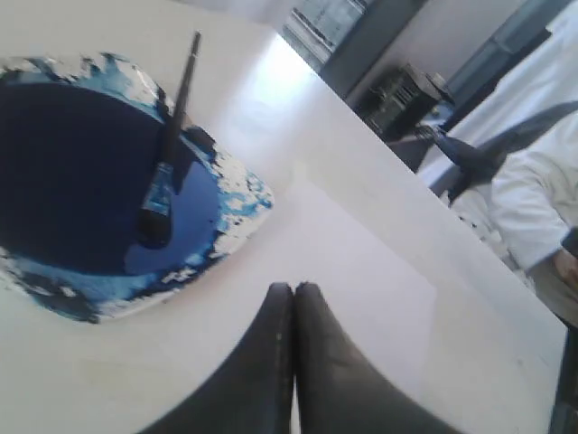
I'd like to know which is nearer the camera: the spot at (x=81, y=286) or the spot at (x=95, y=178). the spot at (x=81, y=286)
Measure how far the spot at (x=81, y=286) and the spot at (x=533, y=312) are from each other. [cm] 61.5 centimeters
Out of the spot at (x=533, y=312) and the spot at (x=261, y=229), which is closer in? the spot at (x=261, y=229)
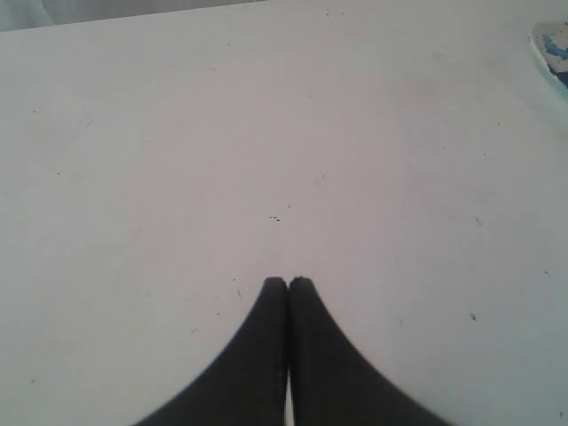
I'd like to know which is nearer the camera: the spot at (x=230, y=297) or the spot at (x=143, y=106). the spot at (x=230, y=297)
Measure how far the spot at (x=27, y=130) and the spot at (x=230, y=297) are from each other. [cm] 30.6 centimeters
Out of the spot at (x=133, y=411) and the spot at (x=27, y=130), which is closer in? the spot at (x=133, y=411)
